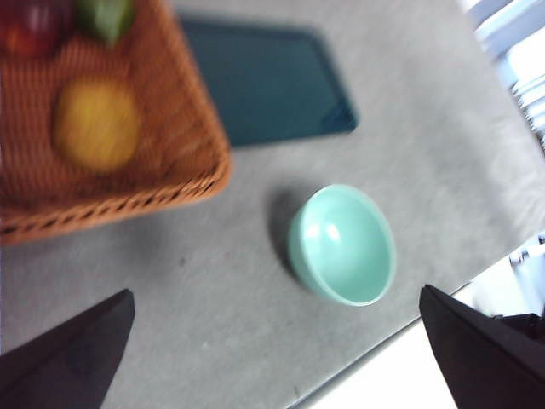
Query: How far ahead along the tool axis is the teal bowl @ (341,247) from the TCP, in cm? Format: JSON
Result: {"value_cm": 28.7}
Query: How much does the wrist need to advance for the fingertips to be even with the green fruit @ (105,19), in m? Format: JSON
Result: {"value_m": 0.245}
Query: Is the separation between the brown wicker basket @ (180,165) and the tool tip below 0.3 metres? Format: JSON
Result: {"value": true}
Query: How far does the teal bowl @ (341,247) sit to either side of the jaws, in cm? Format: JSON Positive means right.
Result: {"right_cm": 7.0}
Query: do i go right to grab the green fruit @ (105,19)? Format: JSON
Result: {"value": false}
